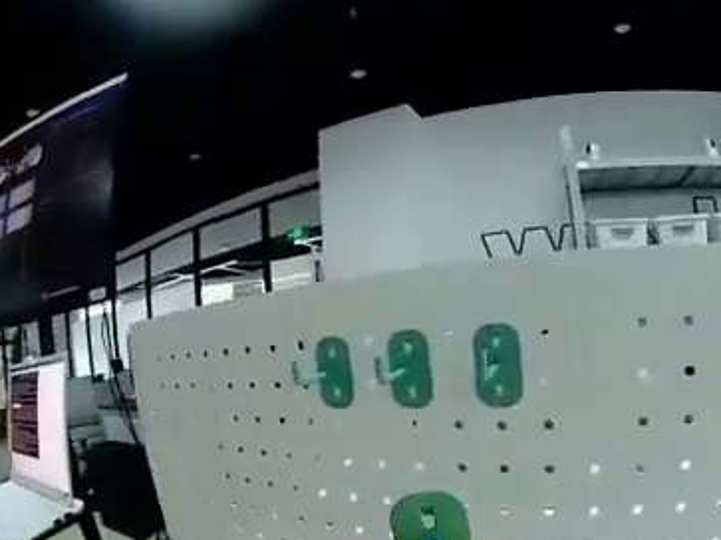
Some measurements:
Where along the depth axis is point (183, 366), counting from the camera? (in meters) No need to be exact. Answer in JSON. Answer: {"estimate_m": 0.3}
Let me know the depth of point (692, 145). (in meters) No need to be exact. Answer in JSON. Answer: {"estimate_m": 2.1}
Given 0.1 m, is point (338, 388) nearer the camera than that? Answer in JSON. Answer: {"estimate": false}
